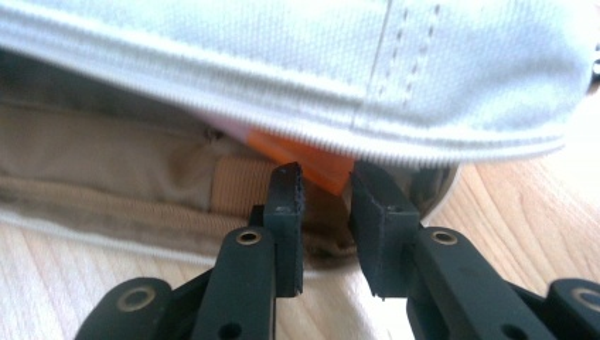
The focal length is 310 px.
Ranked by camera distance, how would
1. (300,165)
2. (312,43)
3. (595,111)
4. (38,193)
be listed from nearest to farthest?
1. (312,43)
2. (300,165)
3. (38,193)
4. (595,111)

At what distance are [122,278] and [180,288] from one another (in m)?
0.072

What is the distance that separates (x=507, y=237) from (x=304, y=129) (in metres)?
0.113

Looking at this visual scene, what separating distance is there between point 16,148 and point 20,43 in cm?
8.1

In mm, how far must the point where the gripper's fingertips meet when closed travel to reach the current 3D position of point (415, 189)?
37

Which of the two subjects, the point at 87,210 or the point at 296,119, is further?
the point at 87,210

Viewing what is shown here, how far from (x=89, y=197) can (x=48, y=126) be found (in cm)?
4.1

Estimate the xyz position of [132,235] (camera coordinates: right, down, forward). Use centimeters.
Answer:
(-6.3, 2.5, 11.5)

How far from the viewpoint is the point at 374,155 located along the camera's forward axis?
0.061 metres

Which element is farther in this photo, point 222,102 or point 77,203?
point 77,203

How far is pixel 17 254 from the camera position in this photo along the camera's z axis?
4.71 inches

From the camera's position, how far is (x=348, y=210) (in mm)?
102

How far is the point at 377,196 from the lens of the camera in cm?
7.8

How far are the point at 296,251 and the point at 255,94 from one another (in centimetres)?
3.8

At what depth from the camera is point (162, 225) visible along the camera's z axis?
0.381ft

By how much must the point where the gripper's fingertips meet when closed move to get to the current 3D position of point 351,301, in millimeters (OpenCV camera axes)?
(11, 43, 3)

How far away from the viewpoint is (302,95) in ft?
0.194

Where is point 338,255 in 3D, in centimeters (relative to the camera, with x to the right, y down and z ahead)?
(1.5, 3.2, 11.4)

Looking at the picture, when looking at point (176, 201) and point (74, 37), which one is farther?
point (176, 201)

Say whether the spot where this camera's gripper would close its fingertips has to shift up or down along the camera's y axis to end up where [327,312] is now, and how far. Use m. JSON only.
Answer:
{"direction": "down", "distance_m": 0.046}

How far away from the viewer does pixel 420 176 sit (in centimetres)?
11.9

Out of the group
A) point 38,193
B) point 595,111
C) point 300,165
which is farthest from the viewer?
point 595,111

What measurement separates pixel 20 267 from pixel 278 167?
110 mm

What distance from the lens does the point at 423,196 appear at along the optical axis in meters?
0.117

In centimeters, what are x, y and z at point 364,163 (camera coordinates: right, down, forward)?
(2.0, -0.2, 9.7)

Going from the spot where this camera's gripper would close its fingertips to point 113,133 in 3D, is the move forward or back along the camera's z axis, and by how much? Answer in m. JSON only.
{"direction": "forward", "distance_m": 0.018}

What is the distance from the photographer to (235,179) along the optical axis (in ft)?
0.387
